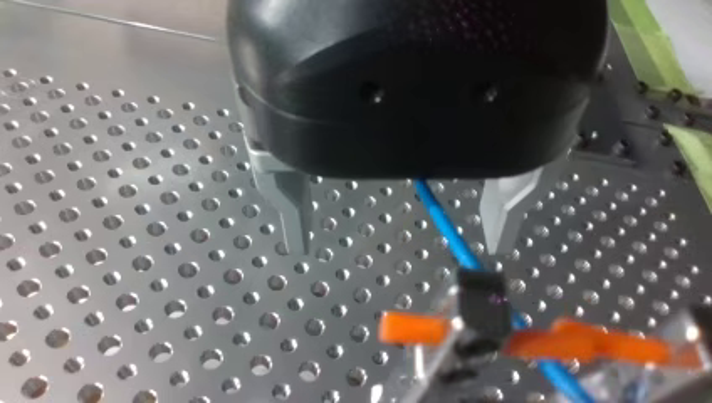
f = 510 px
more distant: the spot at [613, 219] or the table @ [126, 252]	the spot at [613, 219]
